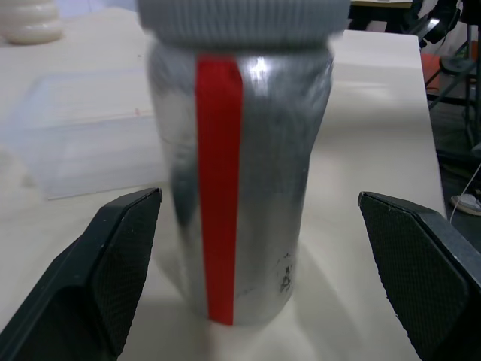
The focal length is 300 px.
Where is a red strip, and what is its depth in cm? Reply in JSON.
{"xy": [219, 80], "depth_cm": 6.6}
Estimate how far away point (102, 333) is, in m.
0.063
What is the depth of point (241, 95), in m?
0.067
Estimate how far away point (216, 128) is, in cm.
7.2
